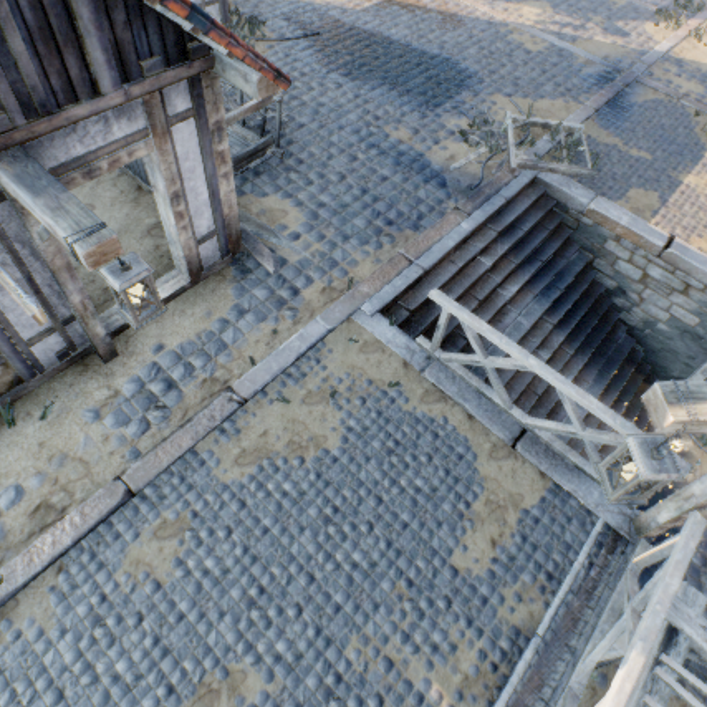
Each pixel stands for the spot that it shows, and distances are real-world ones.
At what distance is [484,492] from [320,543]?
6.00 feet

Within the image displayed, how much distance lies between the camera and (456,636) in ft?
17.1

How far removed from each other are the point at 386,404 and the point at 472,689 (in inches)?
110

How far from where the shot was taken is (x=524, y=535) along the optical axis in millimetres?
5731

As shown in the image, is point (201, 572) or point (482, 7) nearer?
point (201, 572)

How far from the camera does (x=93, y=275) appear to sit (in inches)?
281

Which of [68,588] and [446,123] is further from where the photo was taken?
[446,123]

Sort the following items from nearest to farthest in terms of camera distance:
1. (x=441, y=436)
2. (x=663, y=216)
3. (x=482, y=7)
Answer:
(x=441, y=436) → (x=663, y=216) → (x=482, y=7)

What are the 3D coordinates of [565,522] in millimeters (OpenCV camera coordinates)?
(2265, 1756, 5827)

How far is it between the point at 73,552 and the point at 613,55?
46.0 ft

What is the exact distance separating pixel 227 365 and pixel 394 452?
2.26m

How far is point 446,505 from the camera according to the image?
5.84 m

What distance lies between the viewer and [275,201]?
26.7 ft

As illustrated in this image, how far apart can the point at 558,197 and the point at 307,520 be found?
690 cm

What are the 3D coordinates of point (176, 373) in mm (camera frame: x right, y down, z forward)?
(-2099, 193, 6461)

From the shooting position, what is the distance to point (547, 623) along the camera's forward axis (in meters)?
5.25

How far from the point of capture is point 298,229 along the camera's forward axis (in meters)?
7.86

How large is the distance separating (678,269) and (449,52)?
6834 millimetres

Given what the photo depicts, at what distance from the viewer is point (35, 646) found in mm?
5006

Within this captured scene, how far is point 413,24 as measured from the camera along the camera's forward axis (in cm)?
1172

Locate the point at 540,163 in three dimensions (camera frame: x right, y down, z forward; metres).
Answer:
(3.29, -3.37, 8.85)

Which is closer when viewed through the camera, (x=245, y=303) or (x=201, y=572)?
(x=201, y=572)

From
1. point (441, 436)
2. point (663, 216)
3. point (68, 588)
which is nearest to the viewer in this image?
point (68, 588)
